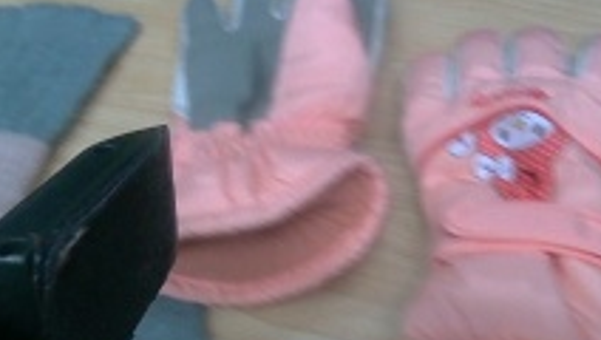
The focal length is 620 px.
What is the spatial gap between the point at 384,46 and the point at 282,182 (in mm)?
150

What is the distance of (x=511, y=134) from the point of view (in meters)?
0.24

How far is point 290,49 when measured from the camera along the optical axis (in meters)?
0.28

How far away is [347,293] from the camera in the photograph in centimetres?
25.3

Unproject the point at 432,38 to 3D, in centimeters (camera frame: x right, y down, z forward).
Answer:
(7.7, -7.6, 34.8)

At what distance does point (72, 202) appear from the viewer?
0.07m

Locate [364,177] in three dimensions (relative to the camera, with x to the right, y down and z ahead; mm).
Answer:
(25, 3, 235)

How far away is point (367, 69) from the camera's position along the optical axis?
271 mm

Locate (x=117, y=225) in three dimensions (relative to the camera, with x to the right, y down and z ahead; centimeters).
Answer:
(-2.2, 0.7, 7.9)

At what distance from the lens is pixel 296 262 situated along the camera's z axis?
0.801ft

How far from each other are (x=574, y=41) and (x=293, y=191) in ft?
0.71

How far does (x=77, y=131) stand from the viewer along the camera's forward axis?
316 millimetres

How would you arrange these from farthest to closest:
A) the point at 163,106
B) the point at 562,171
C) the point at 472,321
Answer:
the point at 163,106 → the point at 562,171 → the point at 472,321

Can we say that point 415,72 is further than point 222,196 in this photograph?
Yes

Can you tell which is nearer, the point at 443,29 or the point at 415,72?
the point at 415,72

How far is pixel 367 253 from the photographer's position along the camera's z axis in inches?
10.37

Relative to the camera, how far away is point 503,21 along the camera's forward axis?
35.5cm

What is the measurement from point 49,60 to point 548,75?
25.2 centimetres

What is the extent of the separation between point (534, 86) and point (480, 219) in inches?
2.91

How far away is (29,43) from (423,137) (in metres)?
0.22

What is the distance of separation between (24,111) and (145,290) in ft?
0.82

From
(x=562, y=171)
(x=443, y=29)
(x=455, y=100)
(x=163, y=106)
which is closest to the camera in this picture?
(x=562, y=171)
